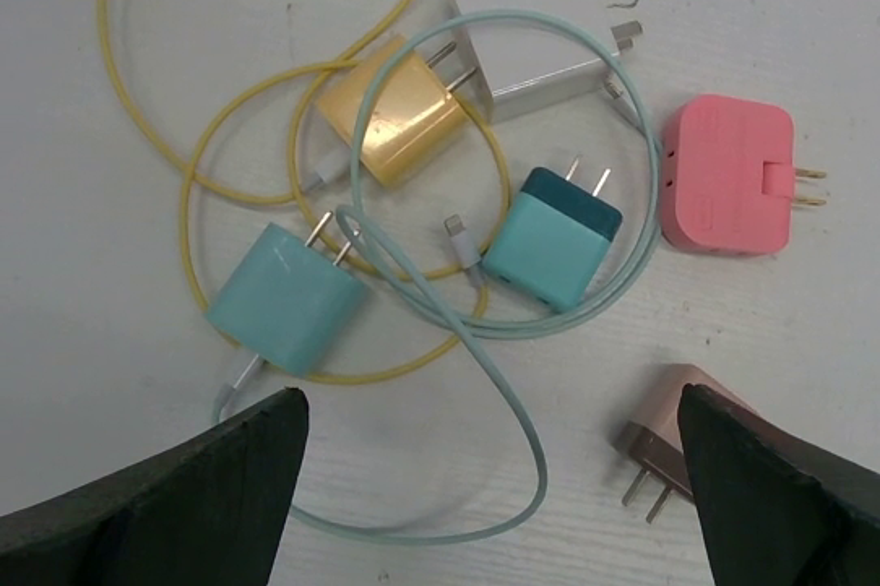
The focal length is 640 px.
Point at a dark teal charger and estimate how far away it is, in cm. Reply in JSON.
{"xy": [552, 236], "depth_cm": 24.0}
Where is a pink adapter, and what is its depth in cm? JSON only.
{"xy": [726, 174], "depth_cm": 26.2}
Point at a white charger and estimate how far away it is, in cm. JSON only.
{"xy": [536, 28], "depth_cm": 24.3}
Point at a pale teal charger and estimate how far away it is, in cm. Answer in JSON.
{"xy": [284, 296], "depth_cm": 22.3}
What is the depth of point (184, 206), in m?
0.236
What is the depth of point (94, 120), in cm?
24.2
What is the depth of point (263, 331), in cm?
22.1
